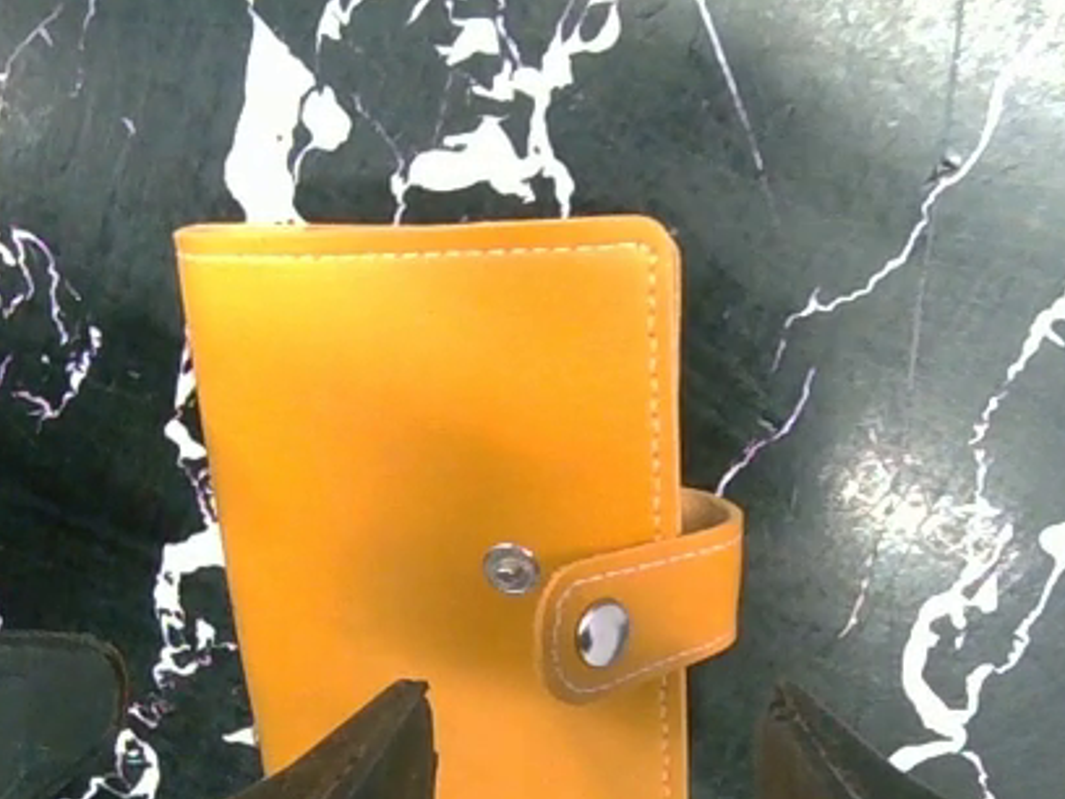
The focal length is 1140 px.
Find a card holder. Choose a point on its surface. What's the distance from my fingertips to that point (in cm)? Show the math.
Where the fingertips would meet: at (590, 703), depth ≈ 14.9 cm
Card holder: at (476, 547), depth ≈ 17.5 cm
Ahead = object depth − fingertip depth = 17.5 − 14.9 = 2.6 cm
Right of the fingertips ≈ -1.8 cm
Down from the fingertips ≈ -2.1 cm
Distance = √(ahead² + right² + down²) = √(2.6² + (-1.8)² + (-2.1)²) = 3.8 cm
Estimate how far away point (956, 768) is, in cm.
20.8
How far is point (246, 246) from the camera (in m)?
0.162
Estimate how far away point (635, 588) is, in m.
0.164
